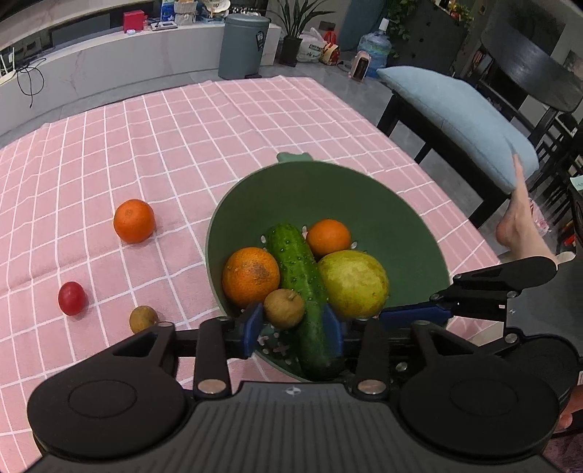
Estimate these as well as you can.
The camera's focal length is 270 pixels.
Give me the range from the camera to the blue cushion at (463,120).
[A] 45 cm
[B] 26 cm
Answer: [A] 45 cm
Does the camera see pixel (411,271) from a shorter distance than the cucumber at (299,276)?
[A] No
[B] Yes
Answer: [A] No
Depth to pixel (294,392), please.
[A] 9 cm
[B] 3 cm
[C] 2 cm
[D] 6 cm
Answer: [D] 6 cm
closer to camera: the green colander bowl at (364,203) or the small brown longan at (284,309)?
[A] the green colander bowl
[B] the small brown longan
Answer: [B] the small brown longan
is pixel (441,58) more distant from the lens than the pear at (351,284)
[A] No
[B] Yes
Answer: [B] Yes
how far between the blue cushion at (463,120) and the pear at (351,284)
[A] 71 cm
[B] 49 cm
Answer: [B] 49 cm
